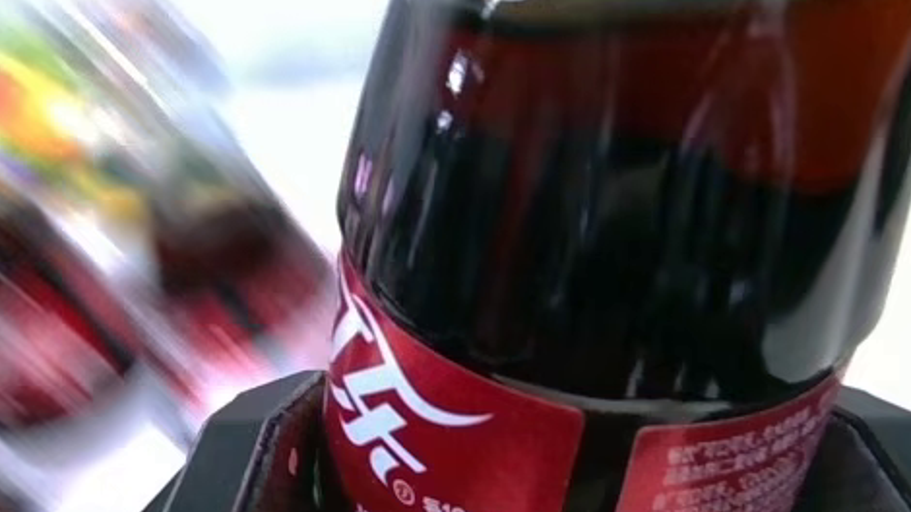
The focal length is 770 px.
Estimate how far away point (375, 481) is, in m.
0.068
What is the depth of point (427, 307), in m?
0.059
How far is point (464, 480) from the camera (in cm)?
6.1
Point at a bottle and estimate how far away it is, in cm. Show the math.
Pixel: (586, 489)
Edges: (341, 298), (837, 383)
Size in the image = √((837 - 341)² + (383 - 298)²) = 503 px
Real size ≈ 4.2 cm
Depth = focal length × real size / size in the image = 770 × 4.2 / 503 = 6.4 cm
